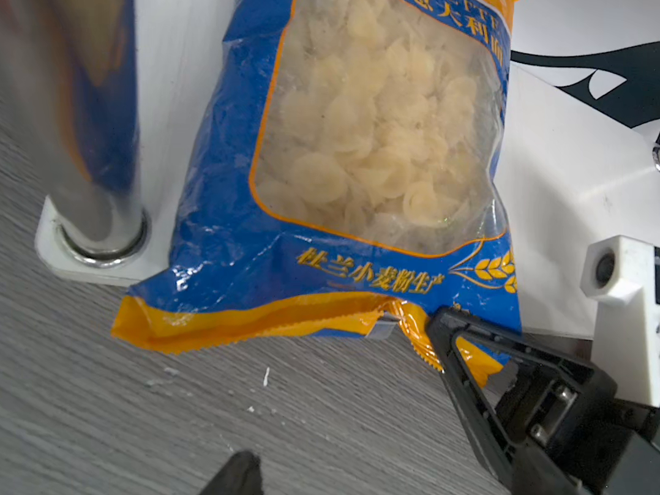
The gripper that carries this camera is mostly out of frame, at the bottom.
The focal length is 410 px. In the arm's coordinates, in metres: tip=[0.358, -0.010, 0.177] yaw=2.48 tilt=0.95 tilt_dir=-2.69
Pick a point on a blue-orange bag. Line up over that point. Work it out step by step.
Blue-orange bag: pixel (352, 145)
Where the gripper would land: (227, 435)
Gap right in the picture ~ 0.018 m
Gap up in the picture ~ 0.118 m
Picture right, in the arm's axes = (cos(yaw), sin(yaw)) = (cos(2.48), sin(2.48)) = (-0.789, 0.614)
Picture up, in the arm's axes = (-sin(yaw), cos(yaw)) = (-0.614, -0.789)
Move = gap right * picture right + gap up * picture up = 0.018 * (-0.789, 0.614) + 0.118 * (-0.614, -0.789) = (-0.087, -0.082) m
Target = tip + move = (0.358, -0.010) + (-0.087, -0.082) = (0.271, -0.092) m
Length of the move = sqrt((-0.087)**2 + (-0.082)**2) = 0.120 m
Already lined up (within 0.02 m)? 0.120 >= 0.02, so no
